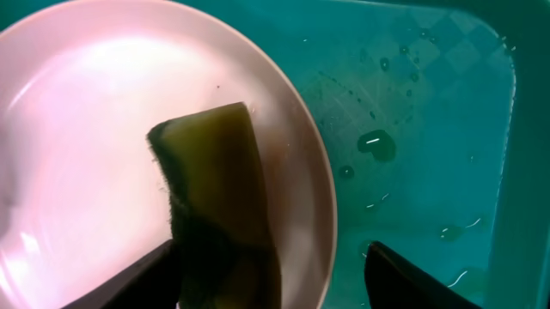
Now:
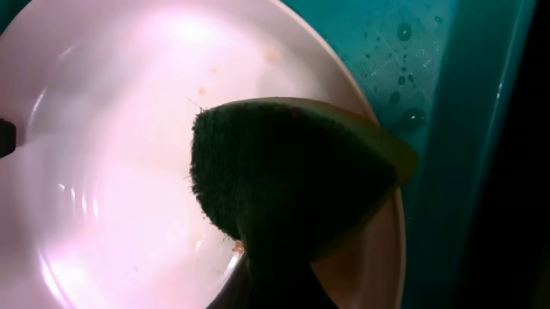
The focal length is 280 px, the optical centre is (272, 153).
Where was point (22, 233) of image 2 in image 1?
out of view
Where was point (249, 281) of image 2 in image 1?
on the gripper
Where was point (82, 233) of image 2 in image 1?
out of view
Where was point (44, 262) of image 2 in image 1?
out of view
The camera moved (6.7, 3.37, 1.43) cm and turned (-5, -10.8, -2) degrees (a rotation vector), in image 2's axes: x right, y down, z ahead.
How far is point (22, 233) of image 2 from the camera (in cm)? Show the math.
In image 1: out of view, so can't triangulate
Estimated depth ≈ 13.6 cm
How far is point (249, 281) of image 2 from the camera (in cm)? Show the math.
In image 1: it moves with the camera, so can't triangulate
Estimated depth ≈ 6.5 cm
